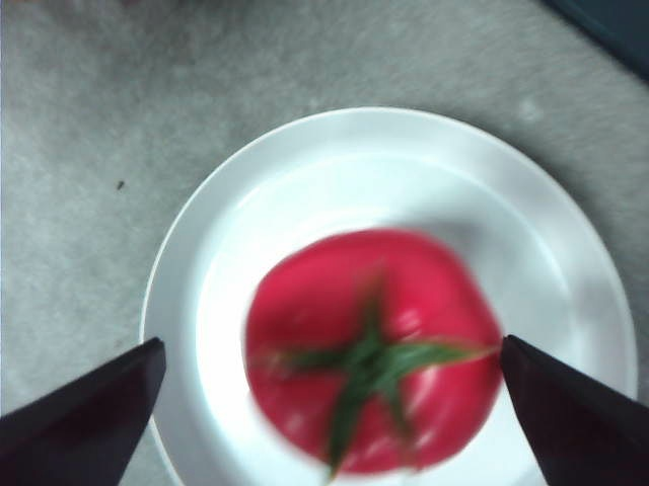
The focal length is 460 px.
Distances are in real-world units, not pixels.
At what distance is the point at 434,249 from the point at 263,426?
115 millimetres

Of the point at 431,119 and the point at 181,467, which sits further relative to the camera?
the point at 181,467

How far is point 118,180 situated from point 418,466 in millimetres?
187

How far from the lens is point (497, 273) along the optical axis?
174 mm

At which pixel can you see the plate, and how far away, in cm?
[254,201], 20.0 cm

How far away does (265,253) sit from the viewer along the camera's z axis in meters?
0.199

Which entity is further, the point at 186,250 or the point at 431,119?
the point at 186,250

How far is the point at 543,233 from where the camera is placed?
6.53 inches

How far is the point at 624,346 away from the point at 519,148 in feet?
0.261

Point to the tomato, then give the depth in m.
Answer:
[372,348], 0.124 m

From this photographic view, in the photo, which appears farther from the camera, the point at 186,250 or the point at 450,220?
the point at 186,250

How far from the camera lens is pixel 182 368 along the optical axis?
0.664 feet

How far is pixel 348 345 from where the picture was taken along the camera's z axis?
0.126 metres

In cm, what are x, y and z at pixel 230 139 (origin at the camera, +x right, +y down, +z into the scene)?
(-4.7, -4.7, 21.0)

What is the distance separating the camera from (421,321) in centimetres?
12.3

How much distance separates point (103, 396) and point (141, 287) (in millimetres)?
132

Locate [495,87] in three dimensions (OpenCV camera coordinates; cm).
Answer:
(6.4, -6.1, 18.2)

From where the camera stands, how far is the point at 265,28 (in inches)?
8.22

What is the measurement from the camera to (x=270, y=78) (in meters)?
0.207
